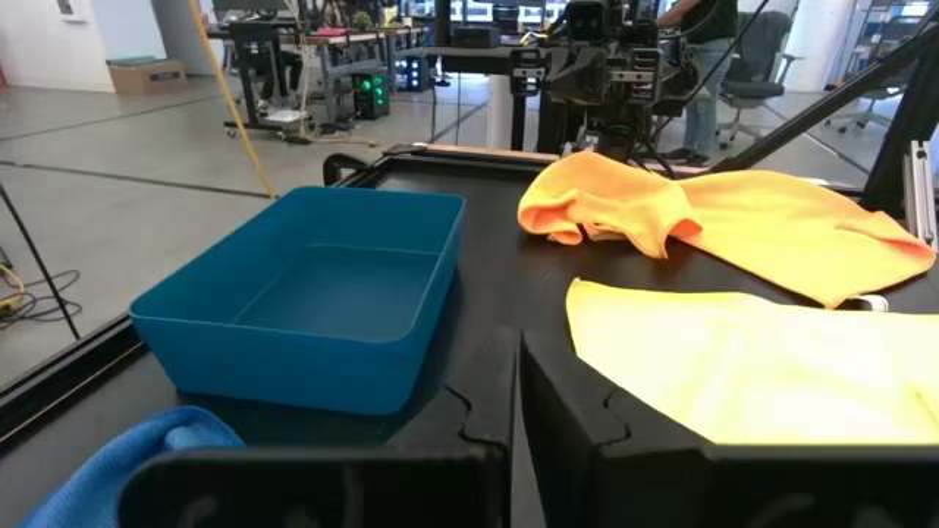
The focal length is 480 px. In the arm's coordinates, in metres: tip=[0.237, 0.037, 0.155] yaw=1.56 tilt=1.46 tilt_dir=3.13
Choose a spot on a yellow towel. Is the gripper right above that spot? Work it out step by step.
Yellow towel: at (768, 373)
Spot straight below the gripper: below the picture
Offset right in the picture ≈ 0.218 m
Offset up in the picture ≈ 0.198 m
Picture right, in the arm's axes = (cos(yaw), sin(yaw)) = (cos(1.56), sin(1.56)) = (0.011, 1.000)
Picture up, in the arm's axes = (-sin(yaw), cos(yaw)) = (-1.000, 0.011)
Move = offset right * picture right + offset up * picture up = 0.218 * (0.011, 1.000) + 0.198 * (-1.000, 0.011) = (-0.196, 0.220) m
Goal = tip + move = (0.237, 0.037) + (-0.196, 0.220) = (0.041, 0.257) m
Distance to move = sqrt((-0.196)^2 + 0.220^2) = 0.295 m
Lined up (within 0.02 m)? 0.295 >= 0.02, so no
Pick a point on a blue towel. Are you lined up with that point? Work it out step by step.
Blue towel: at (184, 427)
Spot straight below the gripper: below the picture
Offset right in the picture ≈ -0.177 m
Offset up in the picture ≈ 0.116 m
Picture right, in the arm's axes = (cos(yaw), sin(yaw)) = (cos(1.56), sin(1.56)) = (0.011, 1.000)
Picture up, in the arm's axes = (-sin(yaw), cos(yaw)) = (-1.000, 0.011)
Move = offset right * picture right + offset up * picture up = -0.177 * (0.011, 1.000) + 0.116 * (-1.000, 0.011) = (-0.118, -0.176) m
Goal = tip + move = (0.237, 0.037) + (-0.118, -0.176) = (0.119, -0.139) m
Distance to move = sqrt((-0.118)^2 + (-0.176)^2) = 0.212 m
Lined up (within 0.02 m)? 0.212 >= 0.02, so no
